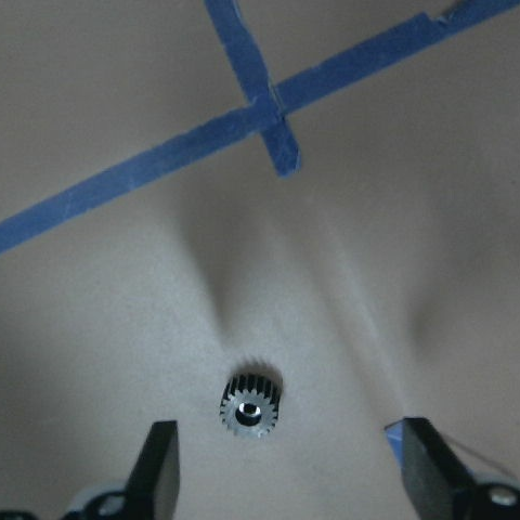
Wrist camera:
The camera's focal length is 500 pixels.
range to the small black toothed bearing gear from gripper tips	2.6 cm.
